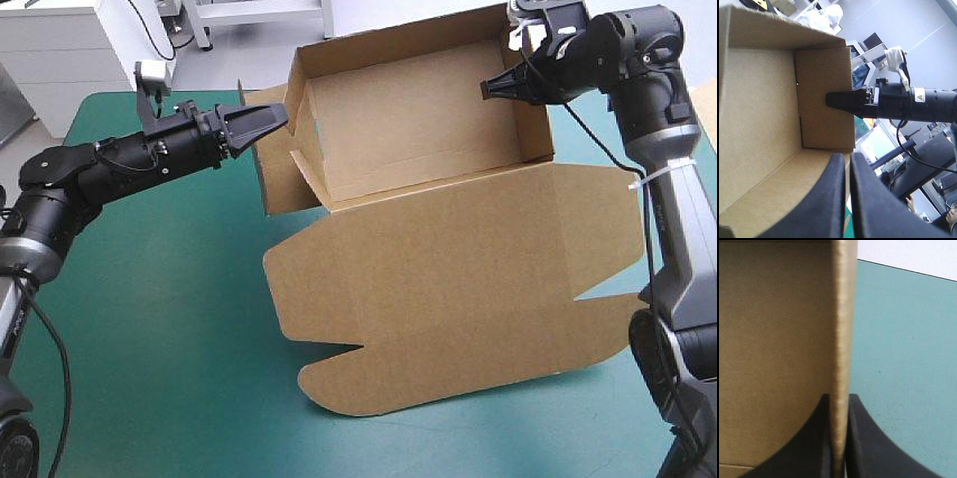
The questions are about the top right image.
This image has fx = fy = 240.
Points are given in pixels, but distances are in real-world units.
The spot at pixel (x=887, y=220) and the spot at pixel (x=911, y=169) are 4.2 ft apart.
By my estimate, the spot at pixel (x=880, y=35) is 12.9 ft from the camera.
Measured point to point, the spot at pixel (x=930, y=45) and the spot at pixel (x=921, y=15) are 1.6 ft apart.
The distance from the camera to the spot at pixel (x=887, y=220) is 0.2 ft.
